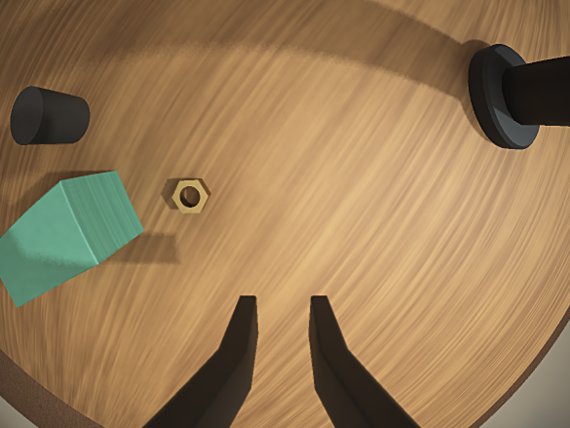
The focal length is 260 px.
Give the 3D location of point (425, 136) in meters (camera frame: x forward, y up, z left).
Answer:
(0.157, 0.054, -0.097)

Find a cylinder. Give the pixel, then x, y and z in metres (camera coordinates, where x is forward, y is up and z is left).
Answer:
[48, 117], at (0.093, 0.054, 0.128)

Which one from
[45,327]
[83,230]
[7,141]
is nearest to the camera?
[83,230]

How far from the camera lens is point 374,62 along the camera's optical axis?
0.14 m

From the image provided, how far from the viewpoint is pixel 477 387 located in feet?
0.80

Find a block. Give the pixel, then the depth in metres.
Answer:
(64, 235), 0.093 metres

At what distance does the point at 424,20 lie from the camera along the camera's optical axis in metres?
0.14

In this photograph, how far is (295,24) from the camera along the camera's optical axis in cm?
13.4

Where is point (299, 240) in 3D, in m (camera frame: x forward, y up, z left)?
(0.165, -0.017, -0.009)

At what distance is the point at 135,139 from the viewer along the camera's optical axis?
0.463ft

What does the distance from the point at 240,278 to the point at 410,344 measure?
0.550ft

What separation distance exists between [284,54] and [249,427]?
0.34 m

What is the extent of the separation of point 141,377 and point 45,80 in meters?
0.27

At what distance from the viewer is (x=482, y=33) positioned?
0.14 metres

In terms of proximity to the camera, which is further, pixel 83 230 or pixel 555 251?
pixel 555 251

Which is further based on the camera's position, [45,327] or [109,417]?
[109,417]

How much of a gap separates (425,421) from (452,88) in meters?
0.40

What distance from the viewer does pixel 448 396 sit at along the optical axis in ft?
0.77

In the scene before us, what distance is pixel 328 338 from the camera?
0.07 metres

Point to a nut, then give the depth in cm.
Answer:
(183,201), 14.7 cm
